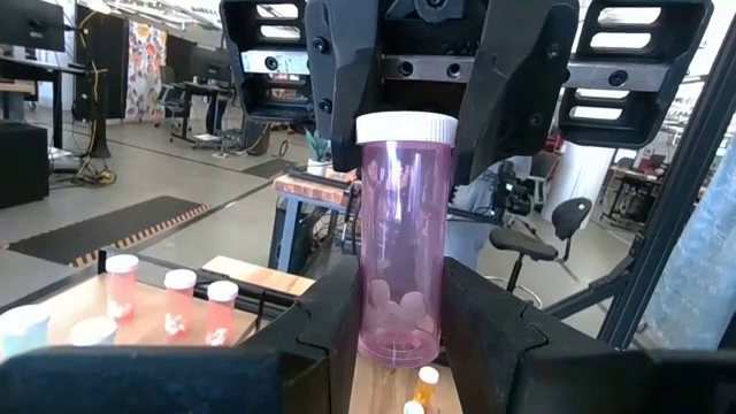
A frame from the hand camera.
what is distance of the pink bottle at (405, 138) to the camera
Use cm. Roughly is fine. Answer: approx. 9 cm
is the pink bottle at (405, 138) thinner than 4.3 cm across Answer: yes
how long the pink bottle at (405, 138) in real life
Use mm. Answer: approx. 66 mm
